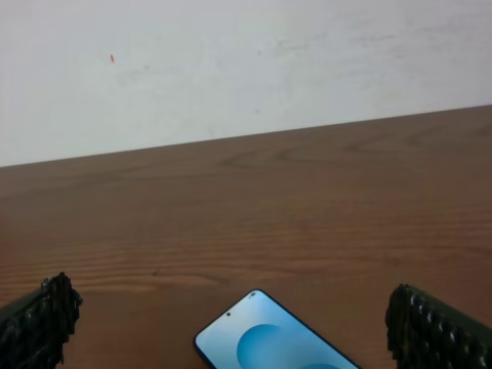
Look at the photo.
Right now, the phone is 183 mm from the gripper tips.
